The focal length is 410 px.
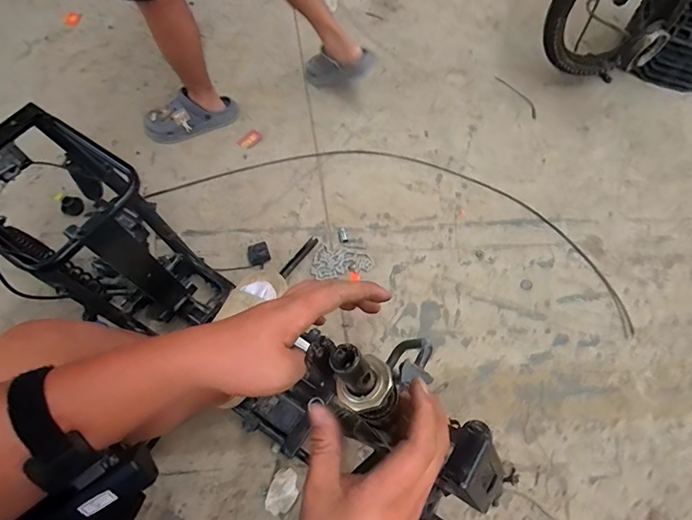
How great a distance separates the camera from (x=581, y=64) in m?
1.199

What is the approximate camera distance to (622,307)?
97.6cm

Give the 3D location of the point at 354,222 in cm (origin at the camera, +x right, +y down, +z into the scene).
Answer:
(2.4, -9.9, 109.5)

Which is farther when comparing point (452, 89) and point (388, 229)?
point (452, 89)

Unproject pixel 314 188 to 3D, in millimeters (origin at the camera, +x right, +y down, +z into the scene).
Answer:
(-87, -197, 1145)

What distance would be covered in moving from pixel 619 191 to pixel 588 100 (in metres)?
0.357

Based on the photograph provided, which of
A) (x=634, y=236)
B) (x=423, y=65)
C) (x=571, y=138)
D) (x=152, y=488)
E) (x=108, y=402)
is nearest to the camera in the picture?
(x=108, y=402)

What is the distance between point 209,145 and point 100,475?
1026 mm

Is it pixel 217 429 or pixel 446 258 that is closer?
pixel 217 429

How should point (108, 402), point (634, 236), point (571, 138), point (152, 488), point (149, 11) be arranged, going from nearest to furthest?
point (108, 402) < point (152, 488) < point (149, 11) < point (634, 236) < point (571, 138)

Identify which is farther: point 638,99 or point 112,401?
point 638,99

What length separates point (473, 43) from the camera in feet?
4.670

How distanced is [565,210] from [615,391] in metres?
0.477

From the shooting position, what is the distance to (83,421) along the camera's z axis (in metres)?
0.275

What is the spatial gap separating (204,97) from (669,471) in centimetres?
144.5

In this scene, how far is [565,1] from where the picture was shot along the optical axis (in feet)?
3.653

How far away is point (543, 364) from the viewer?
3.003 ft

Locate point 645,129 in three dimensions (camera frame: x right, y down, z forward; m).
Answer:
(0.883, -0.385, 1.222)

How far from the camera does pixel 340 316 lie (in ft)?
3.154

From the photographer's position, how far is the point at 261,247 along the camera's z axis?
1033mm

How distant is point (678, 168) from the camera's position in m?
1.150

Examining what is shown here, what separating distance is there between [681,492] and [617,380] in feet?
0.748

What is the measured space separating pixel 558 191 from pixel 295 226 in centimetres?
73.0
